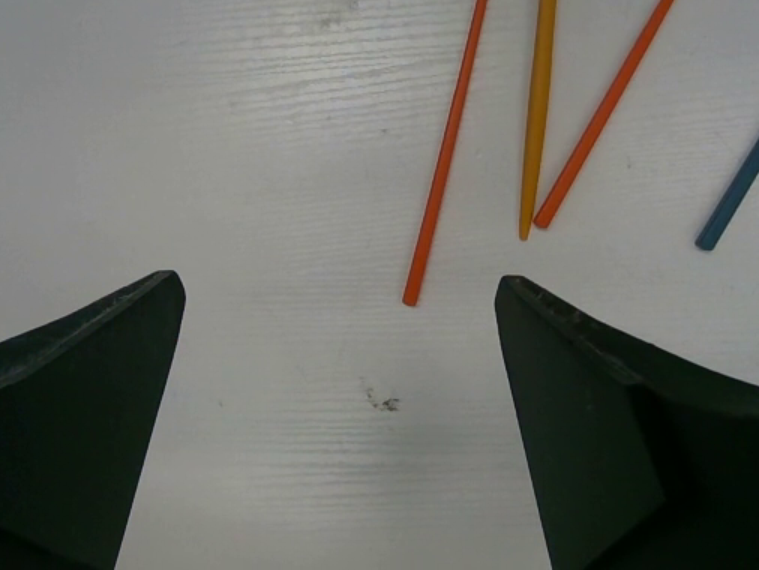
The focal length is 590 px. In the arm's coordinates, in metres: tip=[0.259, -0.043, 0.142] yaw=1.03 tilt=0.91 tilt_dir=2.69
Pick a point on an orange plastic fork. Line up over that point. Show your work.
Orange plastic fork: at (543, 45)
Going straight down, the gripper lands at: (379, 262)
Error right in the image: about 0.074 m
Error up in the image: about 0.099 m
Image right, in the arm's axes = (cos(yaw), sin(yaw)) = (cos(1.03), sin(1.03)) = (0.515, 0.857)
Image up, in the arm's axes = (-sin(yaw), cos(yaw)) = (-0.857, 0.515)
Move = error right * image right + error up * image up = 0.074 * (0.515, 0.857) + 0.099 * (-0.857, 0.515) = (-0.047, 0.114) m
Goal = tip + move = (0.259, -0.043) + (-0.047, 0.114) = (0.212, 0.071) m
Length of the move = sqrt((-0.047)^2 + 0.114^2) = 0.123 m
Lined up before moving (within 0.02 m)? 0.123 >= 0.02, so no
